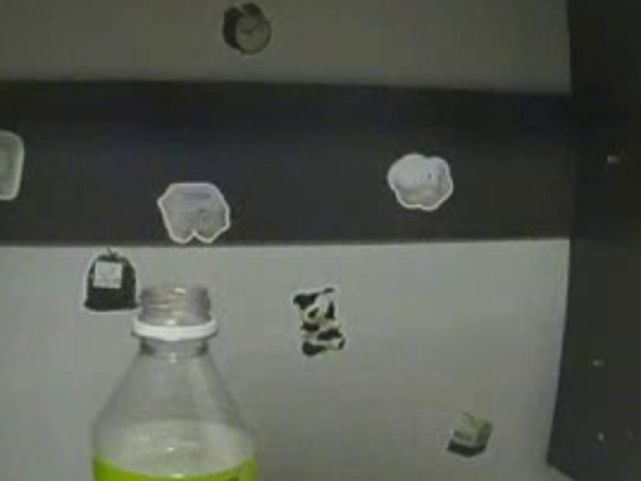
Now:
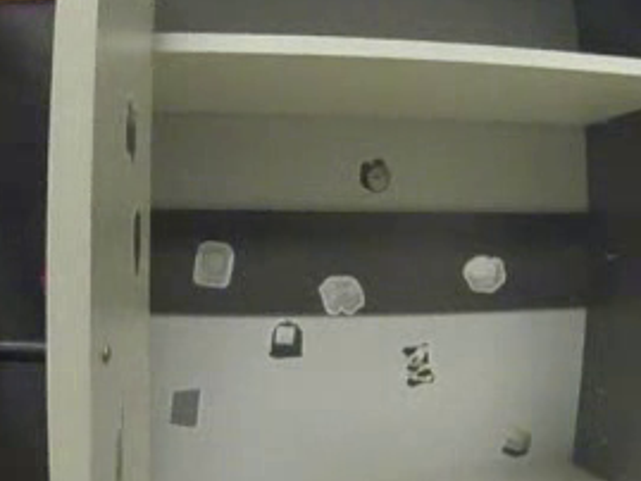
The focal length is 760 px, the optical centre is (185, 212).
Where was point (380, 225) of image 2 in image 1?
[254, 105]
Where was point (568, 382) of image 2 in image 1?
[544, 348]
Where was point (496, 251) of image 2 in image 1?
[438, 148]
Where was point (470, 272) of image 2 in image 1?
[398, 180]
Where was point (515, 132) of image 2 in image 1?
out of view
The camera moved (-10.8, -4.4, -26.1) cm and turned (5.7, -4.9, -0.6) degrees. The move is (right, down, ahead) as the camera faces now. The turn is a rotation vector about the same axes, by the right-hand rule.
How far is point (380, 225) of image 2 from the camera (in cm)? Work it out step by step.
Same point in image 1: (254, 105)
Lens distortion: too large to triangulate
Depth by eye ≈ 74.4 cm
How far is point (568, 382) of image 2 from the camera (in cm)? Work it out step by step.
Same point in image 1: (544, 348)
Lens distortion: too large to triangulate
Depth by eye ≈ 74.2 cm
